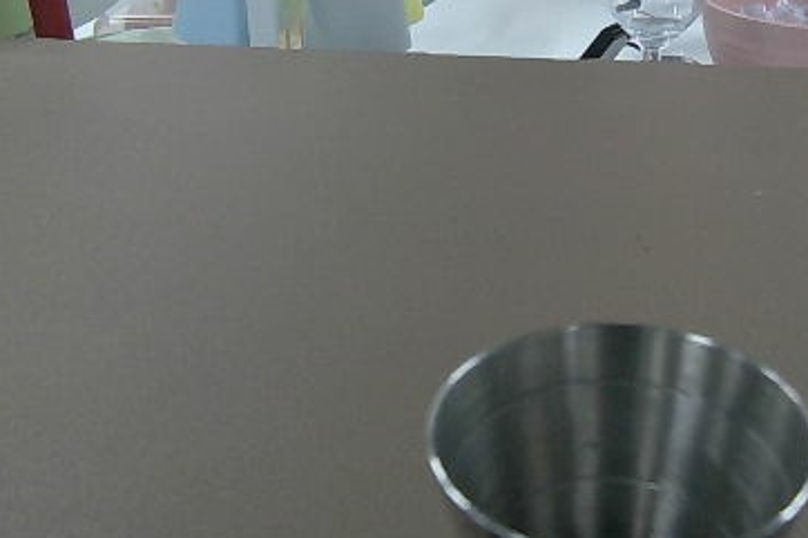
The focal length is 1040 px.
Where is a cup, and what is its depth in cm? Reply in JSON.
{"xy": [623, 467], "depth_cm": 15.0}
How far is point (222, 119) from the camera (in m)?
0.540
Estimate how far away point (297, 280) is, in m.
0.391
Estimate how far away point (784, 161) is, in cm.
49.5
